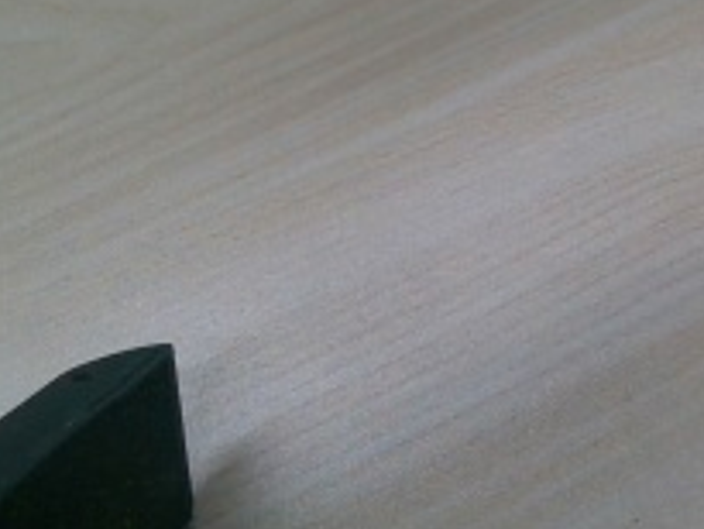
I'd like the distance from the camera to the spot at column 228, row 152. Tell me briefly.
Looks like 18cm.
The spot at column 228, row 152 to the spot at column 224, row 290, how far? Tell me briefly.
About 4cm.
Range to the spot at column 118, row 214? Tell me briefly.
It's 17cm away.
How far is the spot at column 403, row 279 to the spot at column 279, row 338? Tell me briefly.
Looks like 3cm.
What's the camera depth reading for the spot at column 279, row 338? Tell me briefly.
15cm from the camera.
